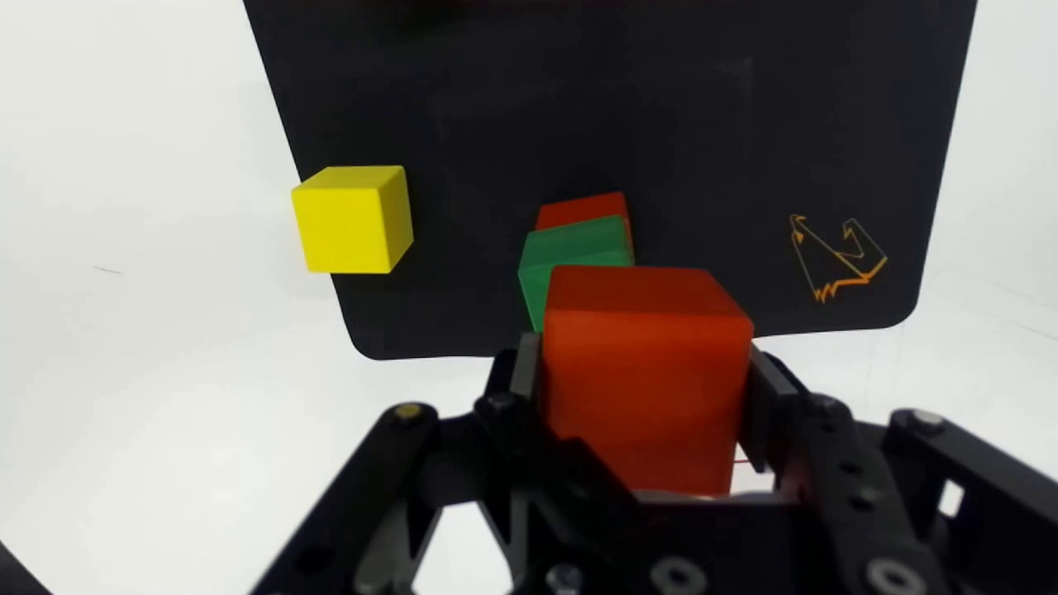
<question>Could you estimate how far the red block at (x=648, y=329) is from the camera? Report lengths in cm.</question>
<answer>15.0 cm</answer>
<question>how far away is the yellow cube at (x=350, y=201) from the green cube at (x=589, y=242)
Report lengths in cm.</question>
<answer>12.8 cm</answer>
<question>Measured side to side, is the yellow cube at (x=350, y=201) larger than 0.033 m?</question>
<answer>yes</answer>
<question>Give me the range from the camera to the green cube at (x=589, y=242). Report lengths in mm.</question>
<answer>276 mm</answer>
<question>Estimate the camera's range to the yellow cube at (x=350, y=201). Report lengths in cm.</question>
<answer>31.3 cm</answer>
